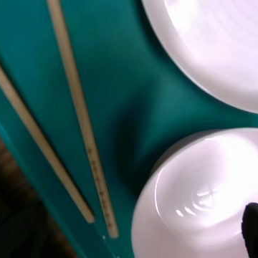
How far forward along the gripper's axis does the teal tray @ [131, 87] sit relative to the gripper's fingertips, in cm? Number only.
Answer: 8.2
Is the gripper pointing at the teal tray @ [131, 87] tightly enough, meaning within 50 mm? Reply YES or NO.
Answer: YES
